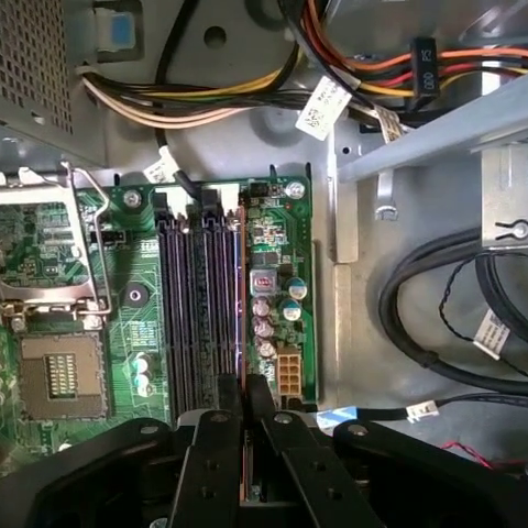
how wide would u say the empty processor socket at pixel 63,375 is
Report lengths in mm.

38 mm

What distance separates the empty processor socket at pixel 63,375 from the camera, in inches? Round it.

8 in

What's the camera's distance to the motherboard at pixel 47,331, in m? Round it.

0.20 m

